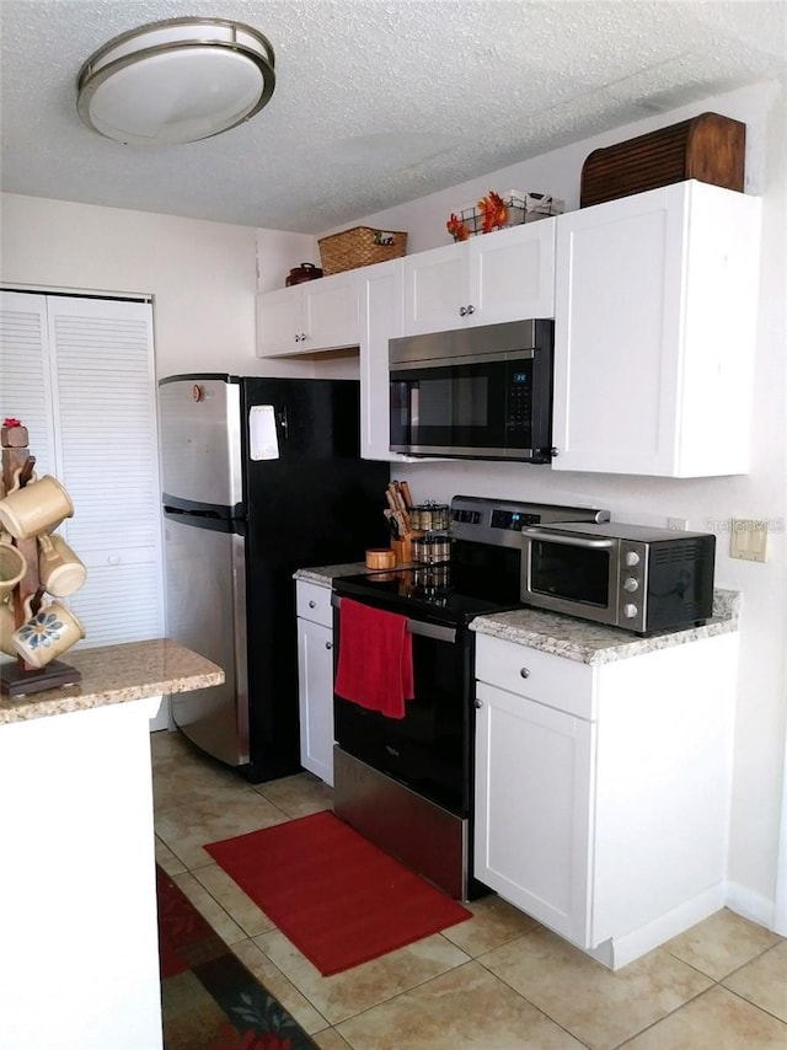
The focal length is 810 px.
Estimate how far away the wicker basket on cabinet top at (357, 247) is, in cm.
334.2
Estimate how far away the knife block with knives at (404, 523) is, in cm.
335.7
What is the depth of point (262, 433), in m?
3.25
